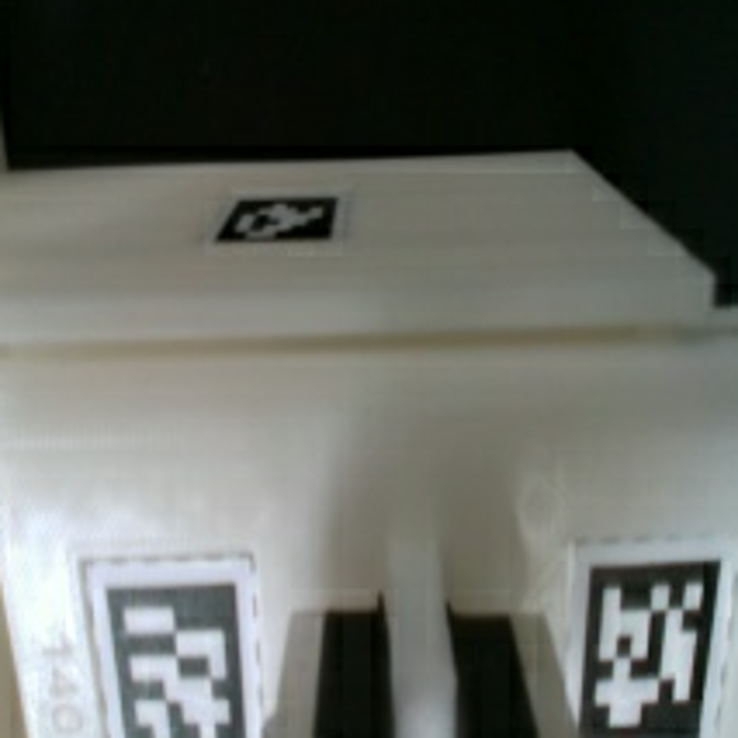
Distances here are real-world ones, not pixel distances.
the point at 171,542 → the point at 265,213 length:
1.2 in
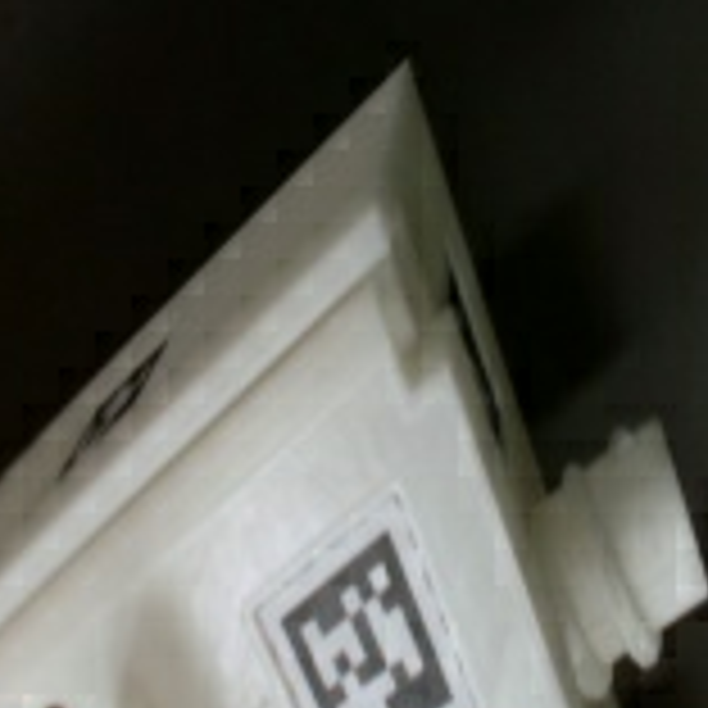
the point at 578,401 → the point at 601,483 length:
1.3 in
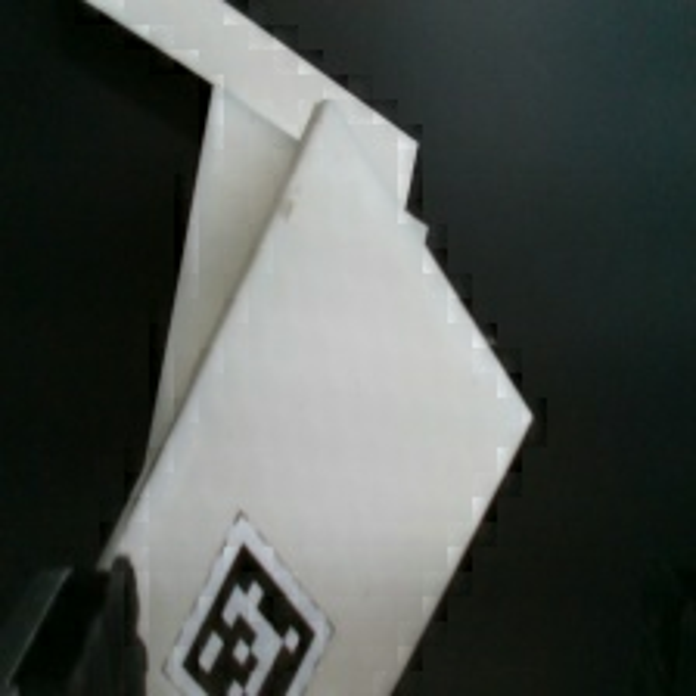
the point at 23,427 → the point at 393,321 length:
9.0 in
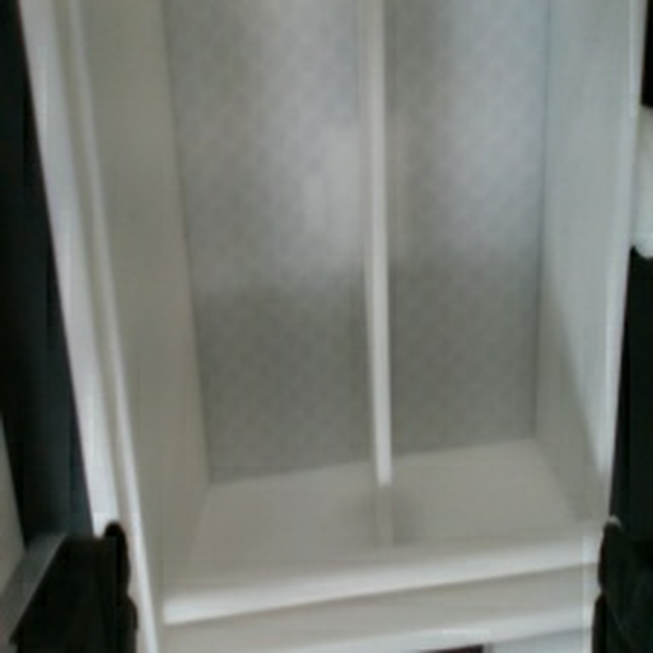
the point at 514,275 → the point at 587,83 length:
1.7 in
